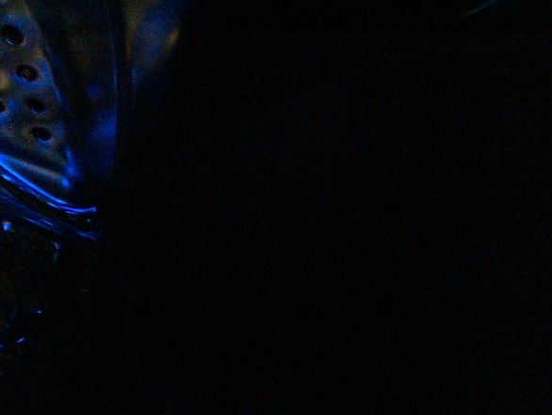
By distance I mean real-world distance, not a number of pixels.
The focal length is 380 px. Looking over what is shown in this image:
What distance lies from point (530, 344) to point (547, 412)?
0.013 metres

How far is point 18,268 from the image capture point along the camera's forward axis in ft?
0.625

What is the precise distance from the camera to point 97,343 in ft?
0.236

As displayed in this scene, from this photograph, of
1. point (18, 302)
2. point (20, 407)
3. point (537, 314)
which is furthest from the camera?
point (18, 302)

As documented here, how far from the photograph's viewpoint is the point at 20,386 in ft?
0.193

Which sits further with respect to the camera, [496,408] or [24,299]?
[24,299]

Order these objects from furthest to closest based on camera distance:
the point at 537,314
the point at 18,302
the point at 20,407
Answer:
the point at 18,302 > the point at 537,314 > the point at 20,407

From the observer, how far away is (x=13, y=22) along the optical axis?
15.8cm

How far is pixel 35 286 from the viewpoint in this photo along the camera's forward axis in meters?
0.192

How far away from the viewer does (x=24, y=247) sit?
0.198 meters

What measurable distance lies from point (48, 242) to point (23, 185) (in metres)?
0.034

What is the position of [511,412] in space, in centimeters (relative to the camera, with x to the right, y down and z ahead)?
(4.6, 4.0, 7.2)

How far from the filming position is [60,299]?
0.634ft

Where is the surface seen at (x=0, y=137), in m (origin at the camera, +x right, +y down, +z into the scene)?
(-0.138, -0.035, 0.186)

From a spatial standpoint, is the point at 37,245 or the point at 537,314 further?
the point at 37,245

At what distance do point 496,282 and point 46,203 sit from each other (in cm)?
21.7

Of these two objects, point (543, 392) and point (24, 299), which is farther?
point (24, 299)

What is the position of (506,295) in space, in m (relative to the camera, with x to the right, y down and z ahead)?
(0.050, 0.019, 0.081)

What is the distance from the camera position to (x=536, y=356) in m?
0.077

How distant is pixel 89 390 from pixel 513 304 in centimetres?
8.9

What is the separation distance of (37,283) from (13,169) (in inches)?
2.41

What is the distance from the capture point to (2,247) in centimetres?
19.0

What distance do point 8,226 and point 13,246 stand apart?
0.45 inches
